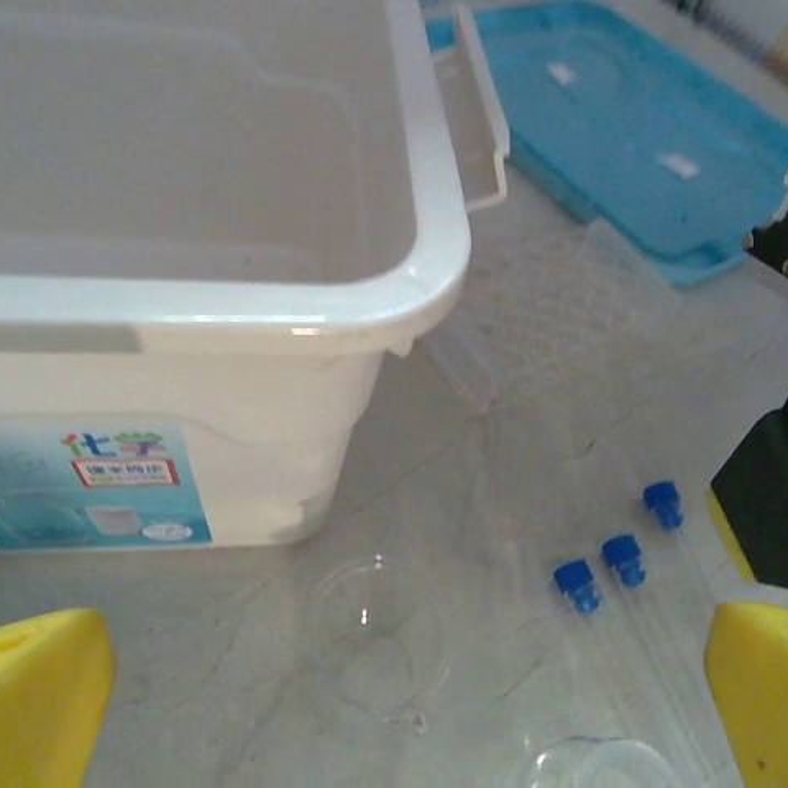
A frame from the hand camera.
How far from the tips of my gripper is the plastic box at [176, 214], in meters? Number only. 0.32
